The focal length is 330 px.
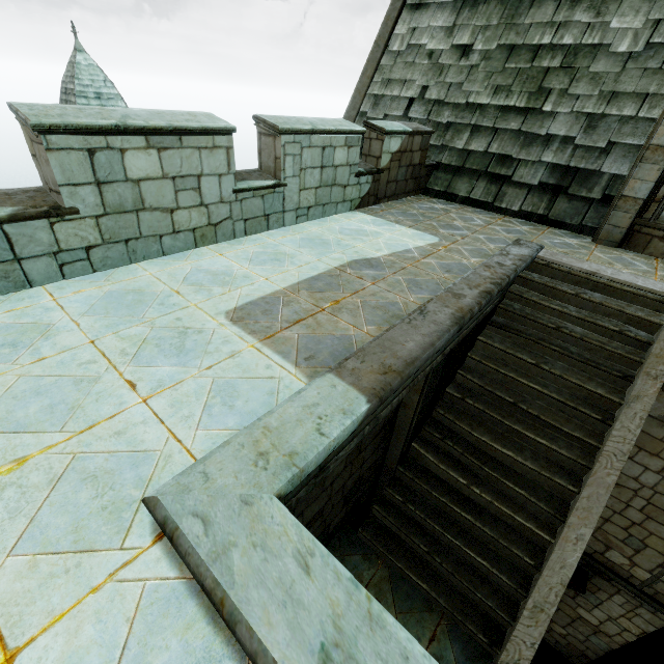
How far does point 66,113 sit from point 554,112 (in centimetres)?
1029

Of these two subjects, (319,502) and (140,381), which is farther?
(319,502)

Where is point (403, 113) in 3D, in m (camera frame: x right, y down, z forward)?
(2.27, -6.96, 10.59)

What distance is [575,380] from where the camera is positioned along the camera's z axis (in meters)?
5.30

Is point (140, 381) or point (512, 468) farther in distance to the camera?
point (512, 468)

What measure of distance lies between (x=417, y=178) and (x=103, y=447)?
9.69 meters

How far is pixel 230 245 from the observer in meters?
5.43

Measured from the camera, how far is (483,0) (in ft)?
31.6

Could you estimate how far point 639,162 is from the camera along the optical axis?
6.46 m

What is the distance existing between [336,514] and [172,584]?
3.57 m

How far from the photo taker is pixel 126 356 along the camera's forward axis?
3.05 m

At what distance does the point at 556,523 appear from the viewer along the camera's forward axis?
4.71 metres

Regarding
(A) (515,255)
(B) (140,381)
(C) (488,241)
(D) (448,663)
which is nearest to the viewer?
(B) (140,381)

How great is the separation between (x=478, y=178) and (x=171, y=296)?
8.81m

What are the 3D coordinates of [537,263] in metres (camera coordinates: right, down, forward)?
(3.94, -1.32, 6.35)

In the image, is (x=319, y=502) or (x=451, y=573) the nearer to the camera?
(x=319, y=502)

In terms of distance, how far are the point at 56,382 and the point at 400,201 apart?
27.7ft

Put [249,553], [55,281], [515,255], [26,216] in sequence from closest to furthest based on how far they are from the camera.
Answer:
[249,553]
[26,216]
[55,281]
[515,255]

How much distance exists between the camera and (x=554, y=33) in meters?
8.59

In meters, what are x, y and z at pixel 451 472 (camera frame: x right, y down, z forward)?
(1.90, 2.23, 5.28)

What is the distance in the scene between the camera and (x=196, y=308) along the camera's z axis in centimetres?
381

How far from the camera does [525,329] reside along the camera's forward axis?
6.02 meters

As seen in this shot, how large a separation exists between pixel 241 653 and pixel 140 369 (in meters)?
2.21
